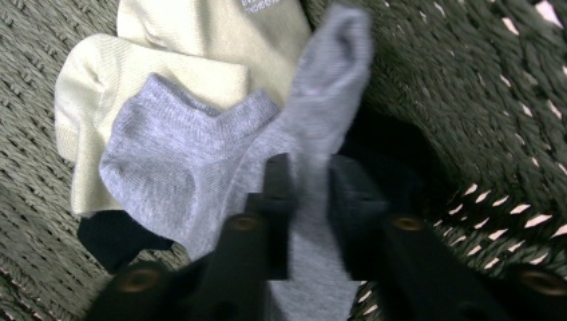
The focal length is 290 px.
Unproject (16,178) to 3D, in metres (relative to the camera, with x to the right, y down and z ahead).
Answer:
(-0.161, 0.011, 0.174)

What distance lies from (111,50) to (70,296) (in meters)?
0.159

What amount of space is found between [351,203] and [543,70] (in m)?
0.058

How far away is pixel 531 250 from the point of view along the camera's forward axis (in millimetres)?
106

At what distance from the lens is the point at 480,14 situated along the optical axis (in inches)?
2.98

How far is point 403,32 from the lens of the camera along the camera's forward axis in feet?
0.372

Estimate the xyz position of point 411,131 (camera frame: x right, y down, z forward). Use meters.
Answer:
(0.067, -0.015, 0.152)

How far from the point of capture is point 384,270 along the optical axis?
0.221 ft

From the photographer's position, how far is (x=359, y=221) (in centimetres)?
7.6

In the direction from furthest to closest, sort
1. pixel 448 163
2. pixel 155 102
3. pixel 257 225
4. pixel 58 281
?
pixel 58 281, pixel 448 163, pixel 155 102, pixel 257 225

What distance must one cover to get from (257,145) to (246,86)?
41 millimetres

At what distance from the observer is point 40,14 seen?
15.6 cm

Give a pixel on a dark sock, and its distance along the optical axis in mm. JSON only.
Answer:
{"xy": [110, 237], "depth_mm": 143}

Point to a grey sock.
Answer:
[314,134]

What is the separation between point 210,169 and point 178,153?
18 mm

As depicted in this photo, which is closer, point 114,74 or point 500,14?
point 500,14

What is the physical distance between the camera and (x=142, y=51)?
131 millimetres

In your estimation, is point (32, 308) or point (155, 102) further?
point (32, 308)

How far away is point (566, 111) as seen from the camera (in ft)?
0.249

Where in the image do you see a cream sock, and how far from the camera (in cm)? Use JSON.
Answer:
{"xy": [134, 74], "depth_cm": 13.0}
